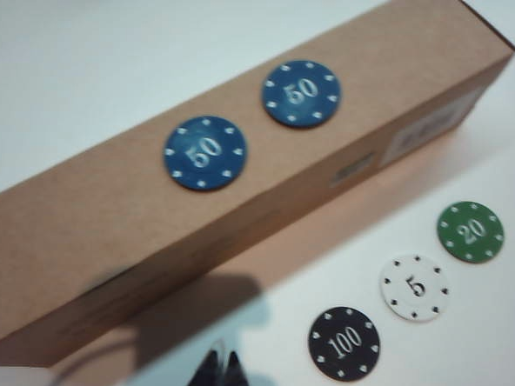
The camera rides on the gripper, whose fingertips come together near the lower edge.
For the fingertips to be even with the rectangular box located at column 84, row 242, the arm must advance 3 inches.
To be level with the white chip located at column 413, row 282, the gripper must still advance 5 inches.
In the left-right direction, the green chip located at column 470, row 228 is displaced from the claw by 5 inches right.
Measured against the claw, the white chip located at column 413, row 282 lies right.
The TCP must translate sideways to align with the rectangular box located at column 84, row 242, by 3 inches left.
From the end effector fingertips to the black chip located at column 344, row 341 it is 5 inches.
